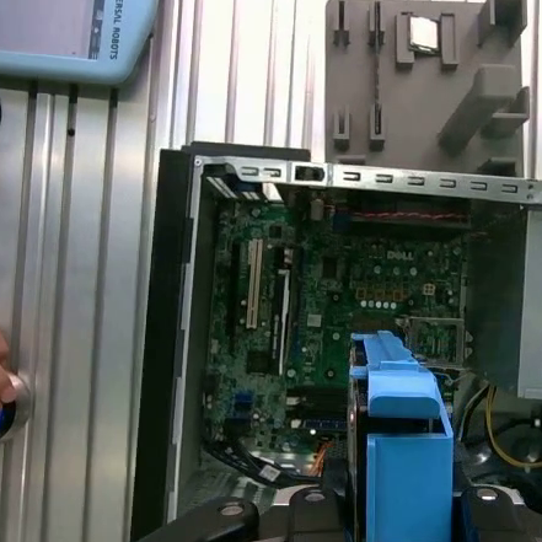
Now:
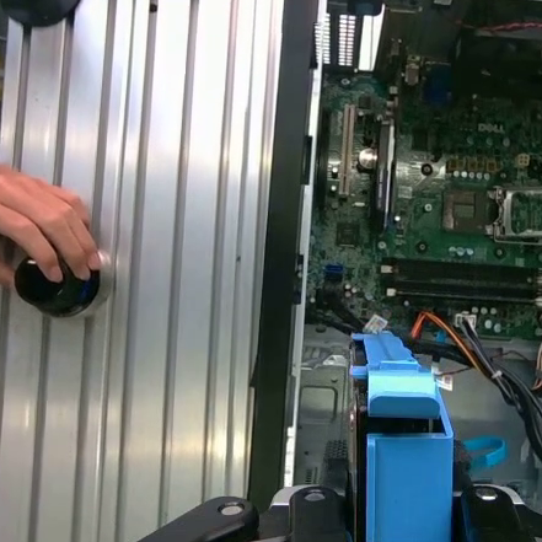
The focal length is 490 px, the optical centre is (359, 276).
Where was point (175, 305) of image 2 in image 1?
[92, 428]
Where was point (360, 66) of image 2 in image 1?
[269, 198]
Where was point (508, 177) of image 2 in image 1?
[416, 304]
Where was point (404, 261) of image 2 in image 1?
[313, 388]
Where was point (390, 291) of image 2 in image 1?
[294, 423]
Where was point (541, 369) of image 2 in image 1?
hidden
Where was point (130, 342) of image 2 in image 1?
[49, 463]
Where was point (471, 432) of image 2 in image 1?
out of view
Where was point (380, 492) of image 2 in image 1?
moved
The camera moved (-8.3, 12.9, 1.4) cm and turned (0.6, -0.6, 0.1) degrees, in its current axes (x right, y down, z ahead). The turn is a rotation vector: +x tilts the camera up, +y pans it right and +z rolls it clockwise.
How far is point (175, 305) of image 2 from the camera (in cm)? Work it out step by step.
In image 1: (92, 428)
Lens distortion: small
Corrected for the turn = (92, 428) rotated by (-0.6, 0.6, -0.1) degrees = (98, 433)
Parallax in y = 433 - 305 = 128 px
Pixels from centre = 433 - 276 = 157 px
Depth = (focal length * move down - pixels from centre * move ahead) / parallax = (490 * 12.9 - 157 * 1.4) / 128 = (6321 - 219.8) / 128 = 6101.2 / 128 = 47.7 cm
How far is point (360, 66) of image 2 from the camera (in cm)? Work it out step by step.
In image 1: (269, 198)
Lens distortion: small
Corrected for the turn = (269, 198) rotated by (-0.6, 0.6, -0.1) degrees = (274, 204)
Parallax in y = 204 - 66 = 138 px
Pixels from centre = 204 - 276 = -72 px
Depth = (focal length * move down - pixels from centre * move ahead) / parallax = (490 * 12.9 - (-72) * 1.4) / 138 = (6321 - (-100.8)) / 138 = 6421.8 / 138 = 46.5 cm
